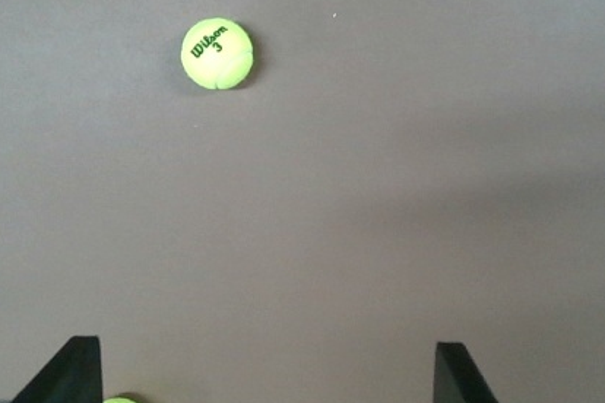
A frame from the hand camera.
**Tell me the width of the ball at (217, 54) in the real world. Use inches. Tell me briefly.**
The width of the ball at (217, 54) is 2.6 inches.

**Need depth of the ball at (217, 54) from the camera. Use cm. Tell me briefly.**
The camera is separated from the ball at (217, 54) by 52.3 centimeters.

